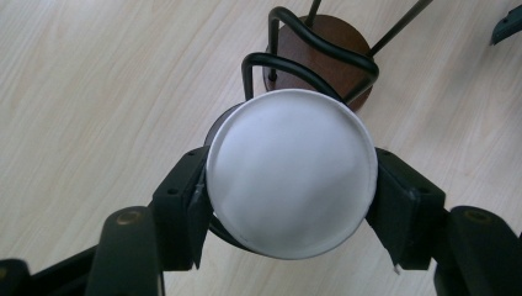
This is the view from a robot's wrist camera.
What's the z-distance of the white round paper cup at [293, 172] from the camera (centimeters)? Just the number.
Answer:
8.6
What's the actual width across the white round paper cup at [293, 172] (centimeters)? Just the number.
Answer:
5.3
